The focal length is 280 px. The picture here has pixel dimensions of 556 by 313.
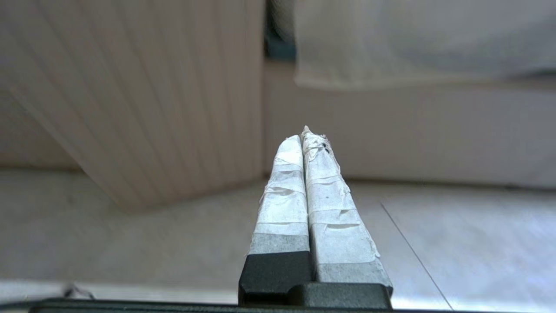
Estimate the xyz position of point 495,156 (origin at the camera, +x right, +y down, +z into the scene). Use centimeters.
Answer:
(60.5, -0.3, 78.1)

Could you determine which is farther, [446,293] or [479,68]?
[446,293]

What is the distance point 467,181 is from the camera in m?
0.885

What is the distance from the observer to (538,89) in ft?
1.999

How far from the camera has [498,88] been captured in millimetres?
612

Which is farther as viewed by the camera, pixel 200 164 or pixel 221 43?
pixel 200 164

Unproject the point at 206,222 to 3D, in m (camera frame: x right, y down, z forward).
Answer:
(-0.223, 0.195, 0.849)

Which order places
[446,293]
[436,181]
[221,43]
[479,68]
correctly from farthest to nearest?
[436,181]
[446,293]
[479,68]
[221,43]

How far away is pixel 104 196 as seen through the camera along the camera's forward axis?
0.886m

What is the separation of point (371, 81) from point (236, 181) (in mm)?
508

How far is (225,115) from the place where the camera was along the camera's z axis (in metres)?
0.671

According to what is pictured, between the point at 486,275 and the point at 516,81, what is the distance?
53.2 centimetres

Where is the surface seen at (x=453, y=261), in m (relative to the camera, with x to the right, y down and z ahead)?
(0.498, 0.299, 0.799)

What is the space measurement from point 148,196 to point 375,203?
704 millimetres

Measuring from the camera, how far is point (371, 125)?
70.5cm

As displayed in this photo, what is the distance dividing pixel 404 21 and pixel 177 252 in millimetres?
798

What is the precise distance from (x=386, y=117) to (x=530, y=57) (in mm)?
310

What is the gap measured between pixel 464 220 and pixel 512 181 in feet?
0.647

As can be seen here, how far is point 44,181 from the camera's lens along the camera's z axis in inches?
35.58

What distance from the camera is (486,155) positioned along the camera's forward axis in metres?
0.779

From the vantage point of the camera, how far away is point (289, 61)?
24.61 inches

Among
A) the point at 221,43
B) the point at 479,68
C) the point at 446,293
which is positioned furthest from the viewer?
the point at 446,293

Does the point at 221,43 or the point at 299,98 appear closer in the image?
the point at 221,43
